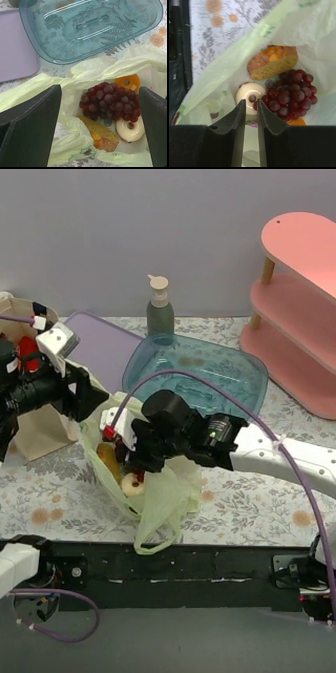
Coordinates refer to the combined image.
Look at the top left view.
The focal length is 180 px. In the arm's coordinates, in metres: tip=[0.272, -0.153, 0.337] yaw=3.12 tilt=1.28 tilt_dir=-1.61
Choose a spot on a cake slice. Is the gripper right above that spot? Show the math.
Cake slice: at (99, 135)
Spot straight below the gripper: (91, 124)
Offset right in the picture ~ 0.019 m
Offset up in the picture ~ -0.024 m
Picture right, in the arm's axes = (cos(yaw), sin(yaw)) = (cos(3.12), sin(3.12)) = (-1.000, 0.022)
Picture up, in the arm's axes = (-sin(yaw), cos(yaw)) = (-0.022, -1.000)
Move = offset right * picture right + offset up * picture up = 0.019 * (-1.000, 0.022) + (-0.024) * (-0.022, -1.000) = (-0.018, 0.024) m
New position = tip + move = (0.272, -0.153) + (-0.018, 0.024) = (0.254, -0.129) m
Length of the move = sqrt((-0.018)**2 + 0.024**2) = 0.030 m
Lined up (within 0.02 m)? 0.030 >= 0.02, so no
